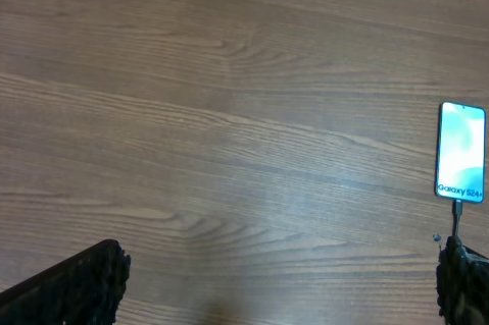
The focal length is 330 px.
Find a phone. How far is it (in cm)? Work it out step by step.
Pixel: (461, 124)
Endpoints: (459, 199), (463, 104)
Size in the image = √((463 − 459)² + (199 − 104)²) = 95 px
Real size ≈ 15.7 cm
Distance = focal length × real size / size in the image = 330 × 15.7 / 95 = 54.5 cm
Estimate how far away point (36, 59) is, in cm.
51.6
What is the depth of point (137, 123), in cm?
50.4
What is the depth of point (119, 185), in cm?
48.0
